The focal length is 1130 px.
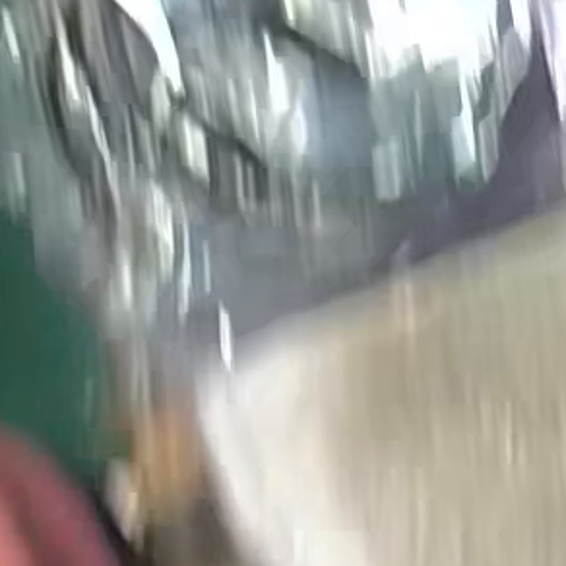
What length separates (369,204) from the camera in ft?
1.731

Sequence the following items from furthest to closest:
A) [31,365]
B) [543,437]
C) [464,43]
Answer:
[31,365] → [464,43] → [543,437]

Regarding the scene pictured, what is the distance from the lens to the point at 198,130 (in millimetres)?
552

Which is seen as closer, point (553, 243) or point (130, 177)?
point (553, 243)

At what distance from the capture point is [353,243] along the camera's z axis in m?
0.528

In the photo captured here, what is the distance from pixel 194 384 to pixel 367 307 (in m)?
0.083

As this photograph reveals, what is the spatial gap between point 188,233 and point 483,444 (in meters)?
0.164

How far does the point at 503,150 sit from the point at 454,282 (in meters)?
0.066

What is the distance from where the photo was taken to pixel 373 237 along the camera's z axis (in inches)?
20.80

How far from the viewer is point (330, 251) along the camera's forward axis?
1.731ft

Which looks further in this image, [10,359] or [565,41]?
[10,359]

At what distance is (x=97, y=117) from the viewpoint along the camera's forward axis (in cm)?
56.9

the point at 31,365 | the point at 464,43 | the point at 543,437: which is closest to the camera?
the point at 543,437

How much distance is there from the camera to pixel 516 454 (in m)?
0.467

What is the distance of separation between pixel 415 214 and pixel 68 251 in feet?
0.592

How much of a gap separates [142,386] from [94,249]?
0.072 meters

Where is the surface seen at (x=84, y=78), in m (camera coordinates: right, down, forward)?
(-0.101, -0.104, 0.574)

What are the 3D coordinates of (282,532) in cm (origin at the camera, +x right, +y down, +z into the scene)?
(0.0, 10.0, 47.6)

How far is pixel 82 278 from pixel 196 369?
10.1 centimetres

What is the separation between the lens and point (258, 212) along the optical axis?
51.9 centimetres

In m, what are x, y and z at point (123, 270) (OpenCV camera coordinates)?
(-0.076, -0.007, 0.552)

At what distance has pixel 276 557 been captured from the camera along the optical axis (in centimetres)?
47.7

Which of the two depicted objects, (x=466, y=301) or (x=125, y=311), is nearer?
(x=466, y=301)
